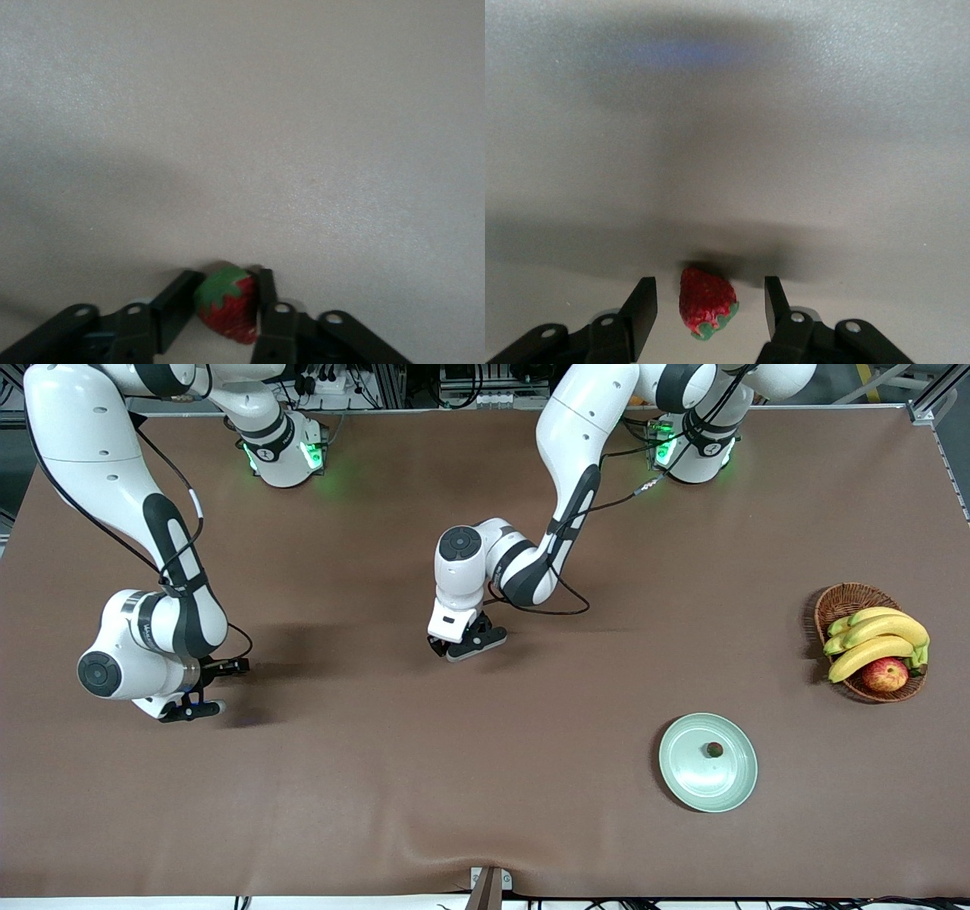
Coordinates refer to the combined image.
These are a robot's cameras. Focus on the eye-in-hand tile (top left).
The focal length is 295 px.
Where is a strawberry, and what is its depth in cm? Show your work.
Pixel: (225, 308)
Endpoints: (224, 335), (227, 266)
Size in pixels = sqrt((227 - 224)^2 + (335 - 266)^2) = 69 px
Real size ≈ 3.1 cm
Distance = focal length * real size / size in pixels = 295 * 3.1 / 69 = 13.3 cm
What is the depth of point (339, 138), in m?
0.163
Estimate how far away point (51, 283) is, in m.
0.141
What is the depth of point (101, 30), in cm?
14.5
